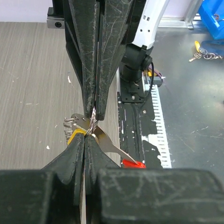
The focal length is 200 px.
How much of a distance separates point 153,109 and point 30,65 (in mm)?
423

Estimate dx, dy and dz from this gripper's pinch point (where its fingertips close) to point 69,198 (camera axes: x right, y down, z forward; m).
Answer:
(0.010, 0.004, -0.096)

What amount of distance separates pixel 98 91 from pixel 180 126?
0.506 m

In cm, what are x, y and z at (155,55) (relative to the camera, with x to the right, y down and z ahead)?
(14.8, -19.6, 72.7)

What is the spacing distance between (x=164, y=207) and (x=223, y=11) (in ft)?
3.319

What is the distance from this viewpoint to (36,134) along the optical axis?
53.3 cm

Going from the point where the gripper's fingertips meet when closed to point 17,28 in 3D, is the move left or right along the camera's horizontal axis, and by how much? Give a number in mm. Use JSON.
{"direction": "left", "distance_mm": 345}

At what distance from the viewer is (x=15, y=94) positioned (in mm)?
589

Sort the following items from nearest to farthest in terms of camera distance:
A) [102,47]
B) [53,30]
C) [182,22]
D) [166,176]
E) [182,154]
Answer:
[166,176] < [102,47] < [182,154] < [53,30] < [182,22]

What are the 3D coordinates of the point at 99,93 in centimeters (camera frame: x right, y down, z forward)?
(-0.9, -1.2, 13.3)

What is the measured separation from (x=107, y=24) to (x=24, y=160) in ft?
1.537

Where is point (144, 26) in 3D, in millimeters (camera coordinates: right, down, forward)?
(74, -203, 492)

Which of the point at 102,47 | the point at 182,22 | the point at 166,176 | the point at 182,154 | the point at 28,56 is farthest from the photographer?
the point at 182,22

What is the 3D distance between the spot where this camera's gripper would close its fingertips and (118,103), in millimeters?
468

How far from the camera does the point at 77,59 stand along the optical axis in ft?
0.543

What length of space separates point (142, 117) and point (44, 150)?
289mm

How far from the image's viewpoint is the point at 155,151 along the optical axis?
547 mm

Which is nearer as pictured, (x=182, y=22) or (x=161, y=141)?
(x=161, y=141)

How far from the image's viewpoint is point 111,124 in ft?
1.882

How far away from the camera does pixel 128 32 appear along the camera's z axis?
175mm

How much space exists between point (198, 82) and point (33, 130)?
0.533 meters

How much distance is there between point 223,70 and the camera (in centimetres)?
72.0

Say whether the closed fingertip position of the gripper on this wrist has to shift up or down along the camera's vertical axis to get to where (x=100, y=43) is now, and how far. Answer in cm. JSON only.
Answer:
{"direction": "up", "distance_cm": 6.1}

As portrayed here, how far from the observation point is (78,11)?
0.120m

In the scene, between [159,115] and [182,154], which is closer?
[182,154]

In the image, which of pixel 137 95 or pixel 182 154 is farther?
pixel 137 95

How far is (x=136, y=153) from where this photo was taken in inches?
21.25
